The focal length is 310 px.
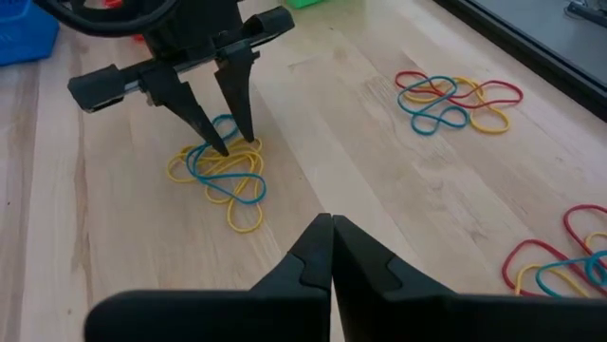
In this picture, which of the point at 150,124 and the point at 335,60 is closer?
the point at 150,124

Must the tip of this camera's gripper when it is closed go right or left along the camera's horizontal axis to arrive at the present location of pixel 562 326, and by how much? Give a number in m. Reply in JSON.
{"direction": "right", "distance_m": 0.020}

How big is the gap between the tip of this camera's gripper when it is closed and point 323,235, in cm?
2.4

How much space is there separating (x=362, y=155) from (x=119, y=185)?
0.227 m

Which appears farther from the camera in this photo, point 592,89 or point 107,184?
point 592,89

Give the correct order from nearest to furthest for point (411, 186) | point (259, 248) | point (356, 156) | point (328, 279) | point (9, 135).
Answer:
point (328, 279) → point (259, 248) → point (411, 186) → point (356, 156) → point (9, 135)

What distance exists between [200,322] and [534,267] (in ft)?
0.890

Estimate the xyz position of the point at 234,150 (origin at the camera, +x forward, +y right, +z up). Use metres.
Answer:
(0.299, -0.068, 0.021)

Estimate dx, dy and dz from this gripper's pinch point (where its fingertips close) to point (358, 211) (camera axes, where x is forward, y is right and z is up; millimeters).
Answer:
(150, 34, -14)

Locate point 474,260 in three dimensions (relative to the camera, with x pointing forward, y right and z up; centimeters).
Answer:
(23.2, 12.9, -6.7)

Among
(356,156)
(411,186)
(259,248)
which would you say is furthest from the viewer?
(356,156)

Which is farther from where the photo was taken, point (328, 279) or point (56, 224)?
point (56, 224)

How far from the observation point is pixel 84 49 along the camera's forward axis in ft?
1.333

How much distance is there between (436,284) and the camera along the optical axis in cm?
6.3

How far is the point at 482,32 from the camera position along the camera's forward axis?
0.395 metres

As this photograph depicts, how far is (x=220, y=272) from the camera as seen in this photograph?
0.232m

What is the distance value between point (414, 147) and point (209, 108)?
21.8 centimetres

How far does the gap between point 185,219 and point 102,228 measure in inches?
2.72

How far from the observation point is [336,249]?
0.277 ft

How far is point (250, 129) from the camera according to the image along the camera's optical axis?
28.7cm

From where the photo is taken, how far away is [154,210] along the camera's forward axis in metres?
0.265

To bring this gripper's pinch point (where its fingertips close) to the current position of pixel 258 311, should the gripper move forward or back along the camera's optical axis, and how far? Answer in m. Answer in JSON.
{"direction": "back", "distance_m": 0.074}

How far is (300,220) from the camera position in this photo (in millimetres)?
255

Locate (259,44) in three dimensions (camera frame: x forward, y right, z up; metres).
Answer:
(0.279, -0.041, 0.117)

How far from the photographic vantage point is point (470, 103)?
0.326 m

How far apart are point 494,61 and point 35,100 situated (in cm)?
54.0

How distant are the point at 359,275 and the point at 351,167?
0.218 m
